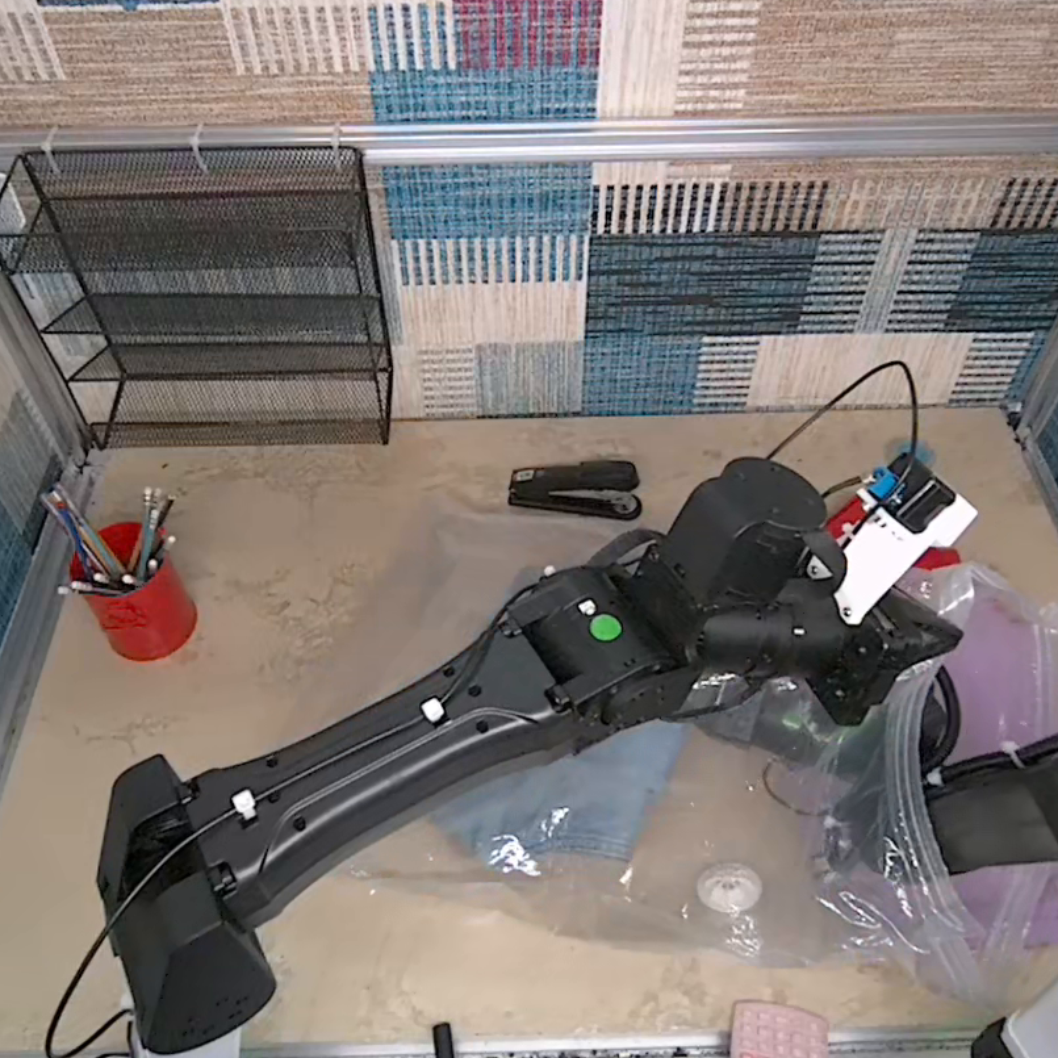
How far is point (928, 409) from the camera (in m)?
1.257
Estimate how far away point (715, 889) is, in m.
0.843
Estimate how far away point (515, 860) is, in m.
0.803
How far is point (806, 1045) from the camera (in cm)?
78.6
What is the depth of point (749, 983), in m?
0.821
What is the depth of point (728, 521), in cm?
47.9
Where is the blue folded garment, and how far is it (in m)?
(592, 802), 0.810 m
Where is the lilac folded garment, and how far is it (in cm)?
(1013, 680), 77.3 cm
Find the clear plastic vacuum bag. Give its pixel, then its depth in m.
(762, 815), 0.797 m
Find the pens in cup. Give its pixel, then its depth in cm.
(104, 578), 89.2 cm
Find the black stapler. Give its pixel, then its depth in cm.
(544, 488), 112.7 cm
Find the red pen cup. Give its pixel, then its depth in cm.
(151, 618), 98.3 cm
